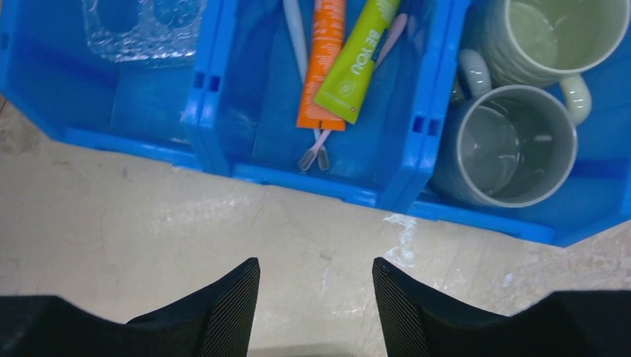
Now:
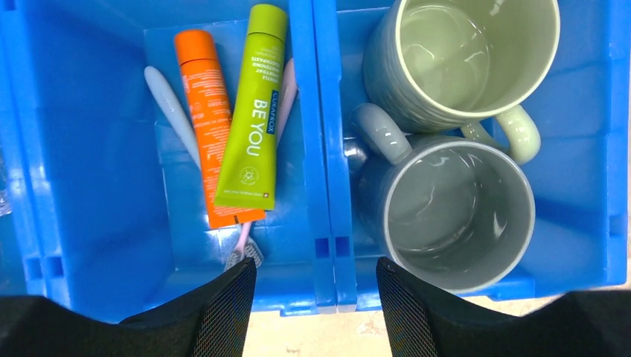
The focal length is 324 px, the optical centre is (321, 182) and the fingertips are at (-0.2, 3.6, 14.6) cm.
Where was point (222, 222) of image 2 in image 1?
[307, 123]
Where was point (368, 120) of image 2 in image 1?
[466, 59]
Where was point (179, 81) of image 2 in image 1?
[307, 5]
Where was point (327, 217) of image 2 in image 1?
[428, 104]
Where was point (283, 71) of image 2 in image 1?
[393, 19]
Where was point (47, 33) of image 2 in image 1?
out of view
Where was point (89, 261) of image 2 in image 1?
[229, 95]
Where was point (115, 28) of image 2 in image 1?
out of view
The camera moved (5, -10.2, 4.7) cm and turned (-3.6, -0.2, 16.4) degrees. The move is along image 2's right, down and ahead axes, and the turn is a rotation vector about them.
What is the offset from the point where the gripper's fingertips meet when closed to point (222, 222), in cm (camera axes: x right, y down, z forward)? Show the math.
Same point in image 1: (307, 123)
Lens distortion: small
Corrected for the turn = (307, 123) rotated by (3.6, 0.2, -16.4) degrees = (289, 108)
Shift in y = 108 - 222 = -114 px
Pixels from centre = 108 - 182 = -74 px
Depth = (focal length · move down - pixels from centre · move ahead) / shift = (324 · (-10.2) - (-74) · 4.7) / (-114) = (-3304.8 - (-347.8)) / (-114) = -2957 / (-114) = 25.9 cm
Right of the camera = (x - centre x) · depth / focal length = (222 - 321) · 25.9 / 324 = -7.9 cm
Down from the camera = (y - centre y) · depth / focal length = (222 - 182) · 25.9 / 324 = 3.2 cm
From the fingertips = (right, down, depth) - fingertips = (-7.9, 3.2, 25.9) - (-0.2, 3.6, 14.6) = (-7.7, -0.4, 11.3) cm
Between the fingers? no
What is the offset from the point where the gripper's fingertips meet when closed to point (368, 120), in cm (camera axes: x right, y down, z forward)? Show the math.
Same point in image 1: (466, 59)
Lens distortion: small
Corrected for the turn = (466, 59) rotated by (3.6, 0.2, -16.4) degrees = (427, -3)
Shift in y = -3 - 120 = -123 px
Pixels from centre = -3 - 182 = -185 px
Depth = (focal length · move down - pixels from centre · move ahead) / shift = (324 · (-10.2) - (-185) · 4.7) / (-123) = (-3304.8 - (-869.5)) / (-123) = -2435.3 / (-123) = 19.8 cm
Right of the camera = (x - centre x) · depth / focal length = (368 - 321) · 19.8 / 324 = 2.9 cm
Down from the camera = (y - centre y) · depth / focal length = (120 - 182) · 19.8 / 324 = -3.8 cm
From the fingertips = (right, down, depth) - fingertips = (2.9, -3.8, 19.8) - (-0.2, 3.6, 14.6) = (3.1, -7.4, 5.2) cm
Between the fingers? no
